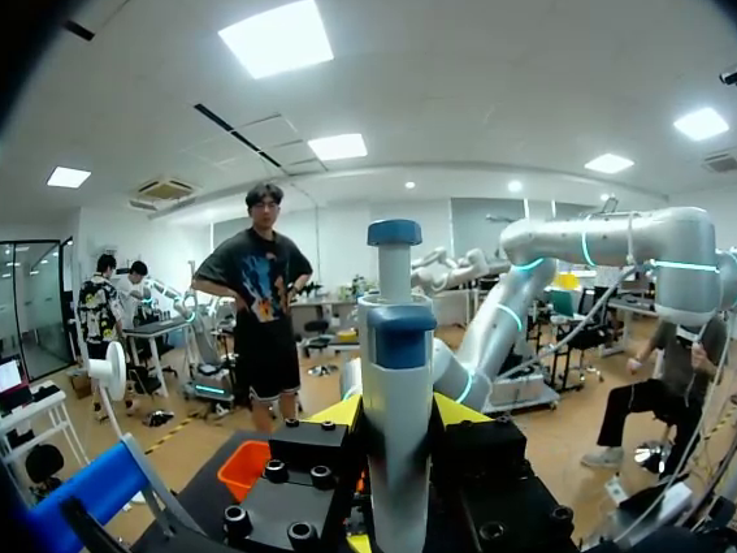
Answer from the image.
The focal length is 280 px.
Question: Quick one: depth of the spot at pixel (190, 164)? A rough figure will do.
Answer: Looking through the camera, the spot at pixel (190, 164) is about 104 in away.

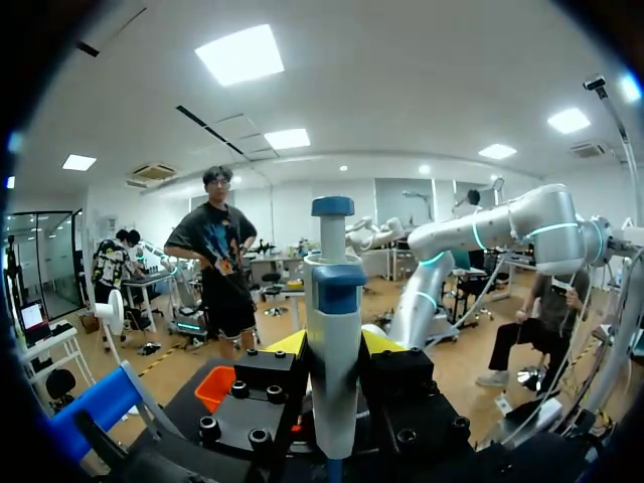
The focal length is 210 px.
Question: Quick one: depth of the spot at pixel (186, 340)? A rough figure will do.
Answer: Looking through the camera, the spot at pixel (186, 340) is about 82 in away.

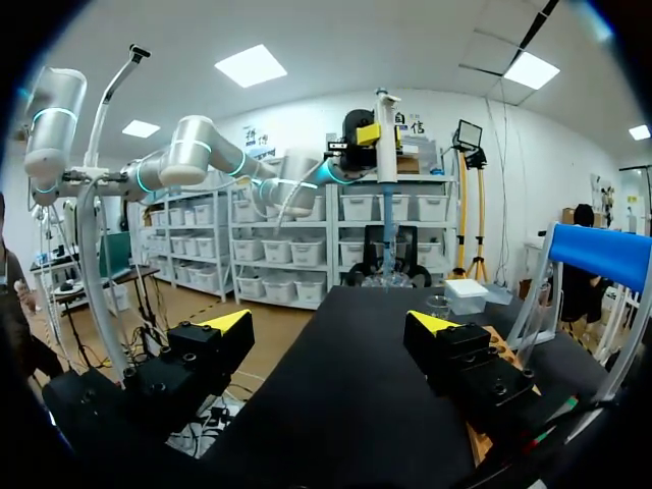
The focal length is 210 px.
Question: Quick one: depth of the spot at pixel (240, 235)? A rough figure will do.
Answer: Looking through the camera, the spot at pixel (240, 235) is about 108 in away.

